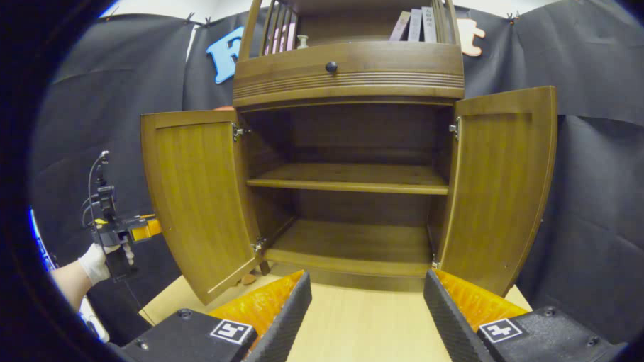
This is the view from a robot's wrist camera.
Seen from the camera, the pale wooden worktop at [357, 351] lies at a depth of 0.377 meters.
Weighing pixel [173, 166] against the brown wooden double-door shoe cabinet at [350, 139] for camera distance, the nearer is pixel [173, 166].
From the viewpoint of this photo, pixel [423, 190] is 0.474 meters away.
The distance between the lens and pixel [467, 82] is 0.791 meters.
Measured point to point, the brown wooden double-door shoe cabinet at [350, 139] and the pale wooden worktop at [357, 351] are 0.774 meters apart.
